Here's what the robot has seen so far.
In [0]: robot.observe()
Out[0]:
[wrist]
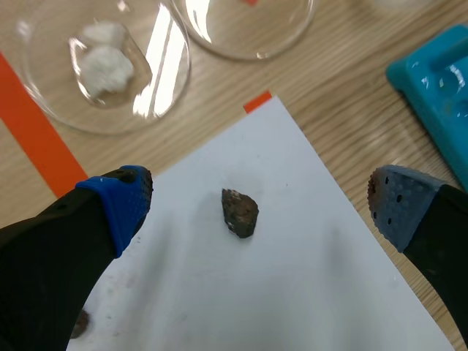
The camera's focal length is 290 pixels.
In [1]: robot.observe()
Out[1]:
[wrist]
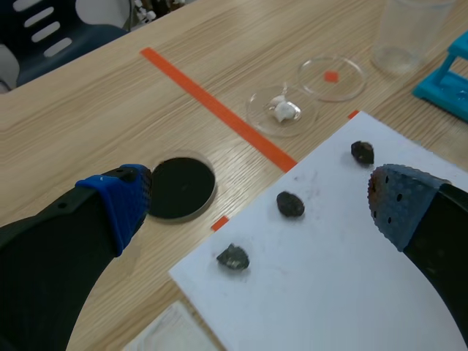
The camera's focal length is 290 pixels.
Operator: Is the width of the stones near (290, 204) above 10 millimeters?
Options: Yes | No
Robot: Yes
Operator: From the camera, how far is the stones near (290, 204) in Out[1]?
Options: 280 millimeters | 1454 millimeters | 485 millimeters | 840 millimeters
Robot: 280 millimeters
